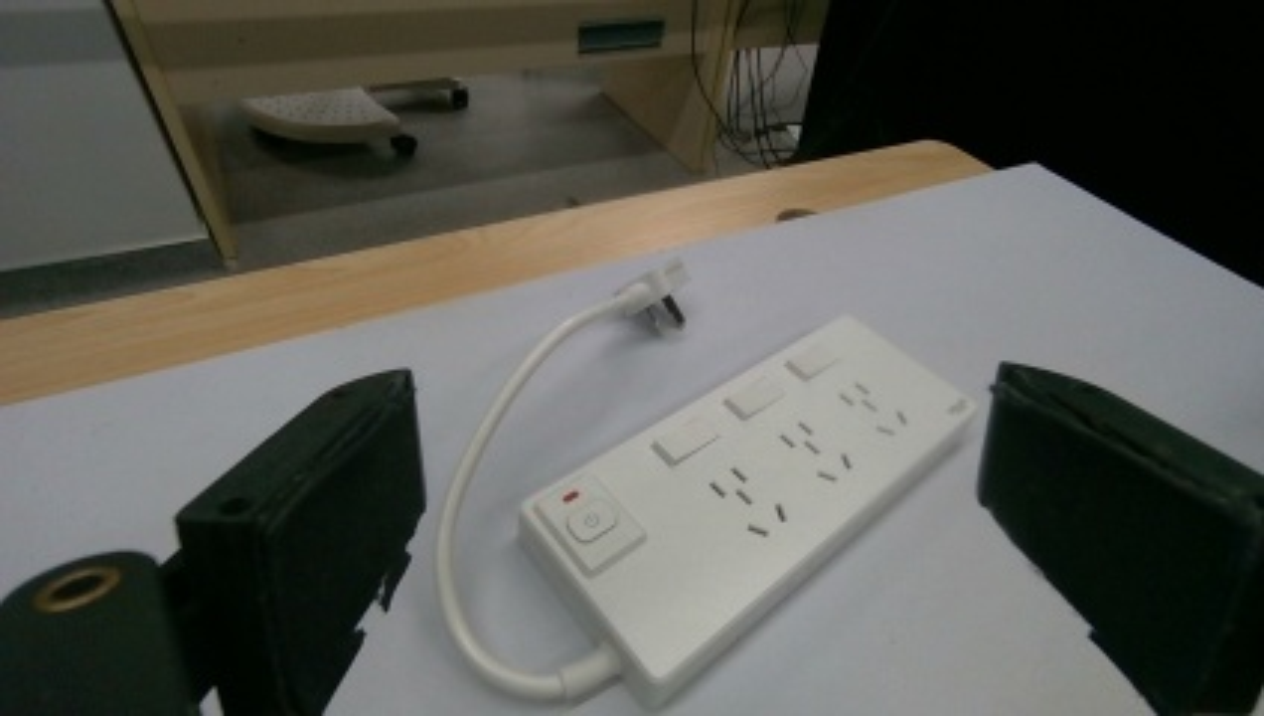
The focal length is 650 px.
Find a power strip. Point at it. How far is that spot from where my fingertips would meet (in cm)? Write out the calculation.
Where the fingertips would meet: pixel (691, 395), depth ≈ 11.2 cm
Power strip: pixel (746, 484), depth ≈ 26.9 cm
Ahead = object depth − fingertip depth = 26.9 − 11.2 = 15.7 cm
Right of the fingertips ≈ 3.8 cm
Down from the fingertips ≈ 4.7 cm
Total distance = √(ahead² + right² + down²) = √(15.7² + 3.8² + 4.7²) = 16.8 cm
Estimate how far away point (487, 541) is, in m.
0.268
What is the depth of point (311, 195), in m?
1.579
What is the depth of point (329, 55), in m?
1.239
